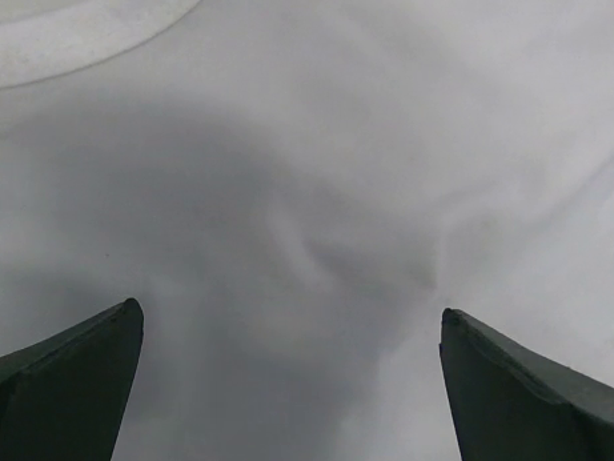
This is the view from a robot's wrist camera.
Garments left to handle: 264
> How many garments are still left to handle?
264 garments
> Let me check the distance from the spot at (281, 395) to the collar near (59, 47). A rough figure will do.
13 cm
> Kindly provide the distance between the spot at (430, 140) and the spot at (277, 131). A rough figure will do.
6 cm
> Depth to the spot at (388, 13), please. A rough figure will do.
17 cm
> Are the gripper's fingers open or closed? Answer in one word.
Open
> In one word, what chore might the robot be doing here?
Folding
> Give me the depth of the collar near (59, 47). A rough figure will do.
13 cm
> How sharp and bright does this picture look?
It is rather soft and dim, with muted grey tones.
